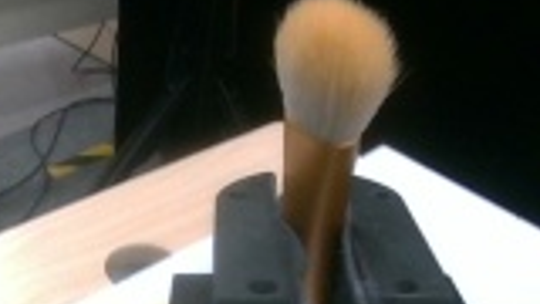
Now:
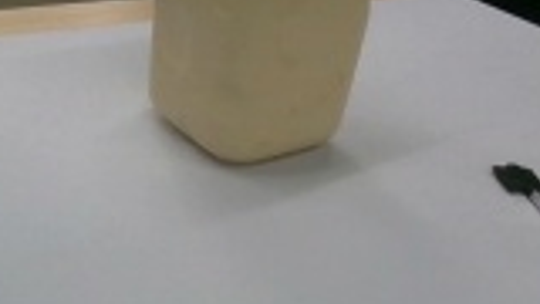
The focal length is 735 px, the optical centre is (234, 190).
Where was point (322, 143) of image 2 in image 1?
out of view
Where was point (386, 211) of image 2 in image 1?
out of view
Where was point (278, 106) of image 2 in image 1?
out of view
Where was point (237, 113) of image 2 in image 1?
out of view
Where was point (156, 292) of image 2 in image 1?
out of view
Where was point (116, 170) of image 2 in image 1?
out of view
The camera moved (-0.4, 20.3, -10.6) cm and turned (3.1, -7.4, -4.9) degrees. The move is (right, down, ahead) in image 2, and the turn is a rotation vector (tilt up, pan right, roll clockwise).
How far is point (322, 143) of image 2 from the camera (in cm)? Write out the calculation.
In image 1: out of view, so can't triangulate
Depth by eye ≈ 38.0 cm
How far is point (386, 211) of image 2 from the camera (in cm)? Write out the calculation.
In image 1: out of view, so can't triangulate
Depth by eye ≈ 34.1 cm
